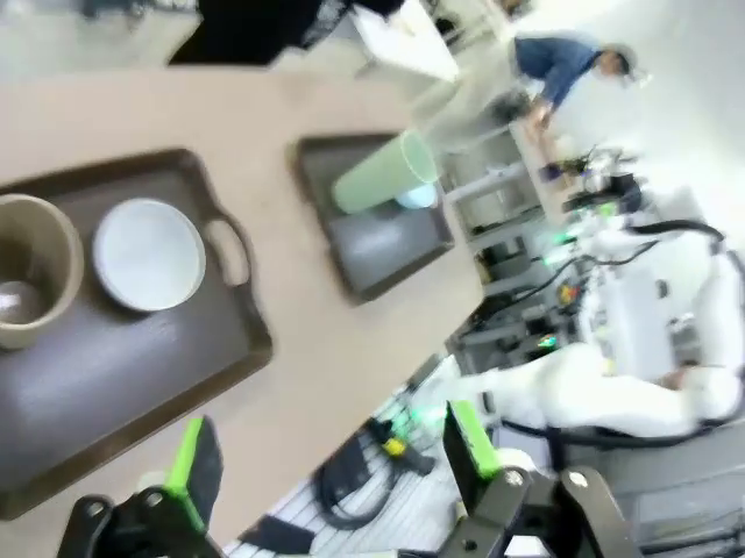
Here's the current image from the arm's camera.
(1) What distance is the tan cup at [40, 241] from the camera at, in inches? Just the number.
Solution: 9.7
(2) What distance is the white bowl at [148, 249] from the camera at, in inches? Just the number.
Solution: 16.4
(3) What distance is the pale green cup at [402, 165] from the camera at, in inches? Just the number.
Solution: 23.5
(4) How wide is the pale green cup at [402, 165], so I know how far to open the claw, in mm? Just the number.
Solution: 75
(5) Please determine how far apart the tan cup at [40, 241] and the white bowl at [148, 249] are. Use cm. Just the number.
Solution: 17.0
